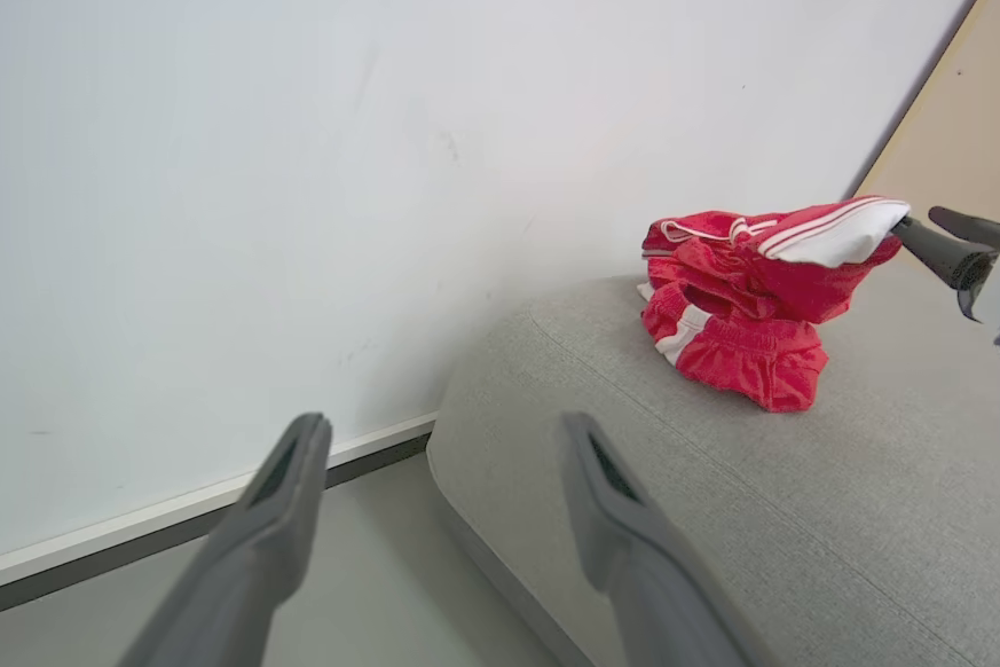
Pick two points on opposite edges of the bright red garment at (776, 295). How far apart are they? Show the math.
Actual span ~ 15.6 cm
Endpoints: (776, 214), (776, 410)
Span in the image = 410 - 214 = 196 px
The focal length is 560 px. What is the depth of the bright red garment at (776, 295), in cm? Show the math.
Distance from the camera = focal length * actual span / span in the image = 560 * 15.6 / 196 = 44.6 cm
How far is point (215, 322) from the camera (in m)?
0.487
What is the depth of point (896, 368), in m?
0.544
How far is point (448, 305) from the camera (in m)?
0.683
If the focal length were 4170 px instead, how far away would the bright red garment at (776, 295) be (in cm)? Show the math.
Distance from the camera = focal length * actual span / span in the image = 4170 * 15.6 / 196 = 331.9 cm
